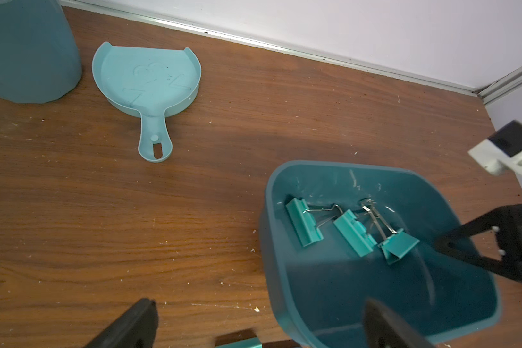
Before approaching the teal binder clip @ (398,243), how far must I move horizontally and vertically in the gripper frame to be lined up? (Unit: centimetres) 19 cm to the right; 11 cm down.
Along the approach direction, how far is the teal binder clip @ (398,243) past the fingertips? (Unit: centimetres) 15 cm.
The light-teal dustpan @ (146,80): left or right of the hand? Left.
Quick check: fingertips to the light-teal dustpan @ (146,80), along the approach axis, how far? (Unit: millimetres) 288 mm.
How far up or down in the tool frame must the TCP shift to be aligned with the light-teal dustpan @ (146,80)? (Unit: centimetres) 6 cm up.
